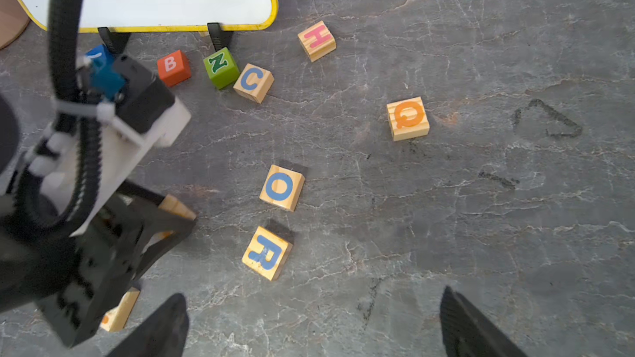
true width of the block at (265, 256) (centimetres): 3.2
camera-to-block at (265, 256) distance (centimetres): 23.2
